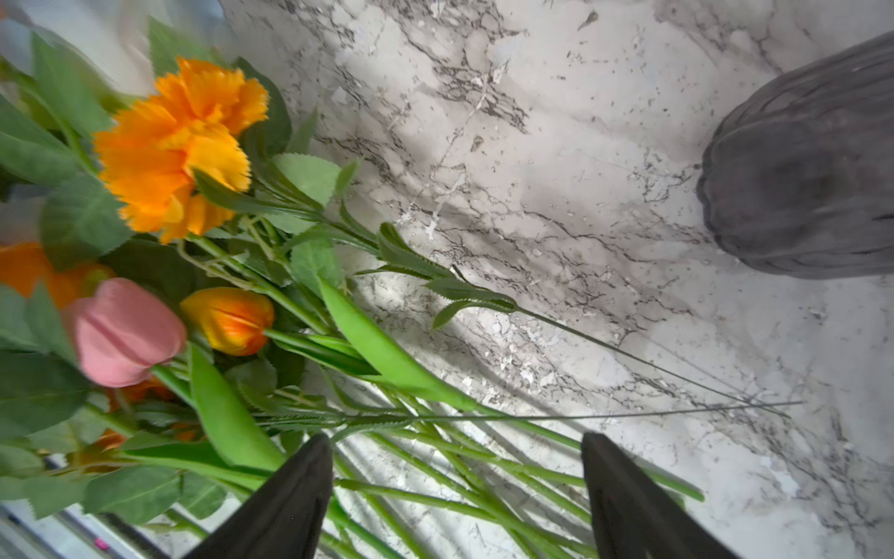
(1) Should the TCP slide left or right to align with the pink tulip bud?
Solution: Left, that's it.
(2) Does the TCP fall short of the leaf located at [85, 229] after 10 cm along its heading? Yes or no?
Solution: no
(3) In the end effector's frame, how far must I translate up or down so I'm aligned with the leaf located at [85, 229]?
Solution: For the arm to point straight at the leaf located at [85, 229], its up/down shift in the end effector's frame is 4.2 cm up.
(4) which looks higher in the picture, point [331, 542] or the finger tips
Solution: The finger tips are higher in the picture.
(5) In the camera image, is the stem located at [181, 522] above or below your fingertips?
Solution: In the camera image, the stem located at [181, 522] is below the fingertips.
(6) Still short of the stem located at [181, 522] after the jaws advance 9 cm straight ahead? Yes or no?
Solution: no
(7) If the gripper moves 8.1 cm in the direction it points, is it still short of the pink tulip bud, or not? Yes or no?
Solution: no
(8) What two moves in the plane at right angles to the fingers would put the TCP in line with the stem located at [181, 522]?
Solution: You'd go 18.5 cm to the left and 14.7 cm down.
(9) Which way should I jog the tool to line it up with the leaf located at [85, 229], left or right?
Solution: The answer is left.
